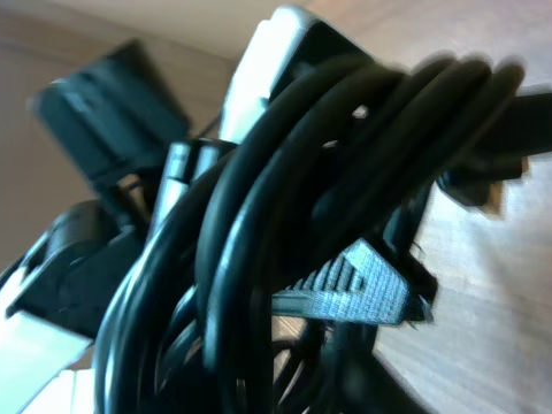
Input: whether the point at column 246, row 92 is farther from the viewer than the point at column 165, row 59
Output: nope
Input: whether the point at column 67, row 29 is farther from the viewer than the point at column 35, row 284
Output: yep
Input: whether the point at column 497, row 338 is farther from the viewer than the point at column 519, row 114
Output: yep
